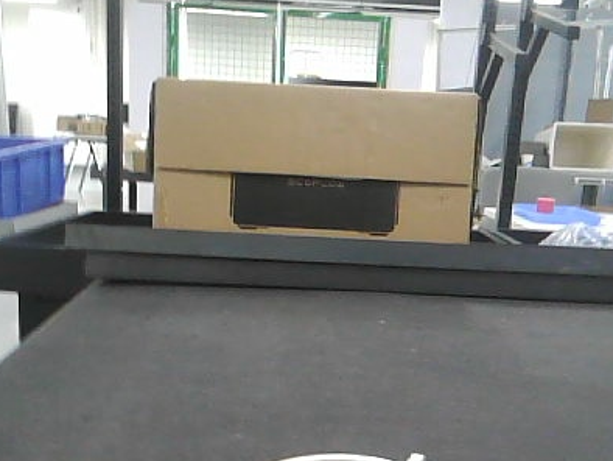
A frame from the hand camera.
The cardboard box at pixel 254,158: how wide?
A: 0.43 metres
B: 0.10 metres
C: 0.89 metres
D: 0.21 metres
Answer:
D
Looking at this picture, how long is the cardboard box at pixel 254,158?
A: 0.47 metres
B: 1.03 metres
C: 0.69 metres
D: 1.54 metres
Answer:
A
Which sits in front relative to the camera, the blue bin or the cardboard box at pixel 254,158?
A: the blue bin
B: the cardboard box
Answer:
B
